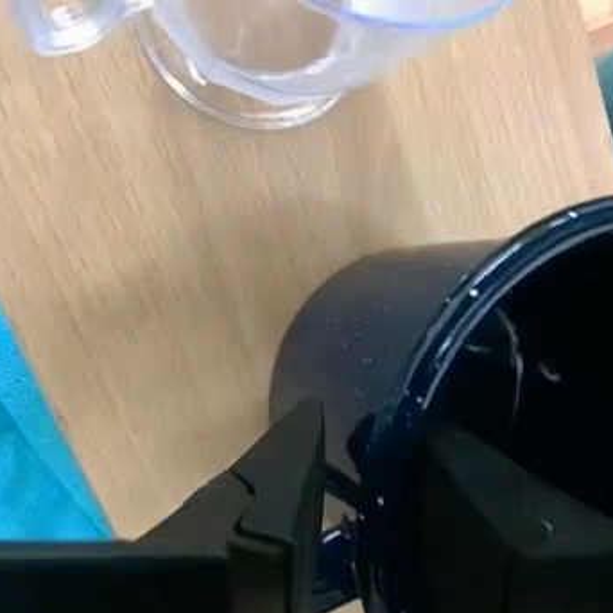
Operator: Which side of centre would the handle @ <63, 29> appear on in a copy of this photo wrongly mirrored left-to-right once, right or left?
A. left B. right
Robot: B. right
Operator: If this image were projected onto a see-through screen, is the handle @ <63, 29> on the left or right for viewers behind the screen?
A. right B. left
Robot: A. right
